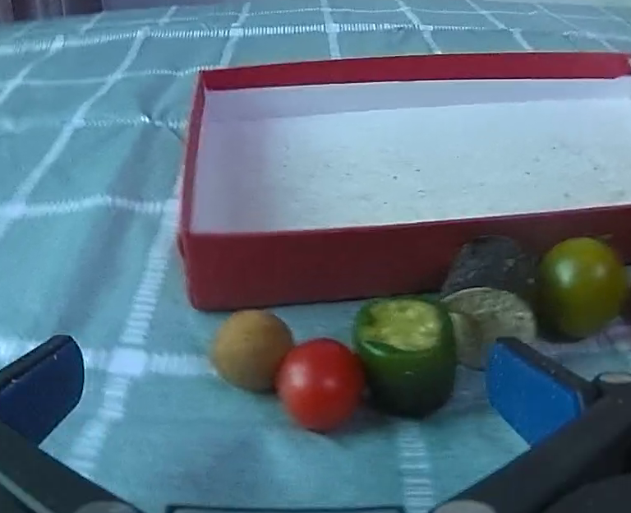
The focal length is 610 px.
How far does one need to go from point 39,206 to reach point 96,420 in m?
0.154

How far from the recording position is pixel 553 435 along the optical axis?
3.19 inches

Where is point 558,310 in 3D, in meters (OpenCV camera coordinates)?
(0.085, 0.020, 0.204)

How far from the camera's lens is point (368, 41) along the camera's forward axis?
1.724ft

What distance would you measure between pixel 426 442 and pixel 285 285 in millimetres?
81

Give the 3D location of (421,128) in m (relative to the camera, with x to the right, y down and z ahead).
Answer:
(0.063, -0.075, 0.356)

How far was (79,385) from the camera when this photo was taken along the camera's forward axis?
131 mm

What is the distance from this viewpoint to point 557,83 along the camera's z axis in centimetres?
38.7

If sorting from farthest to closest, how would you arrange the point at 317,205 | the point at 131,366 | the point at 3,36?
1. the point at 3,36
2. the point at 317,205
3. the point at 131,366

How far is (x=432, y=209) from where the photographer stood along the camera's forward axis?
283mm

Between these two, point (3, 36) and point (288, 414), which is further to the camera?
point (3, 36)

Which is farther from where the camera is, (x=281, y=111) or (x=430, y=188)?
(x=281, y=111)

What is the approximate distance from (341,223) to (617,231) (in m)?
0.120

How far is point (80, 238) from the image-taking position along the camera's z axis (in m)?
0.267

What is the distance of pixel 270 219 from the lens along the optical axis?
0.277m

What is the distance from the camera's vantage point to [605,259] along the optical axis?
0.201m

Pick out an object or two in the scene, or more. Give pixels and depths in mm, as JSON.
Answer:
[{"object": "cut green pepper", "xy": [405, 353], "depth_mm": 170}, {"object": "red cherry tomato", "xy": [320, 383], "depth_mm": 172}]

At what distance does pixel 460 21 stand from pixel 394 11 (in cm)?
8.1
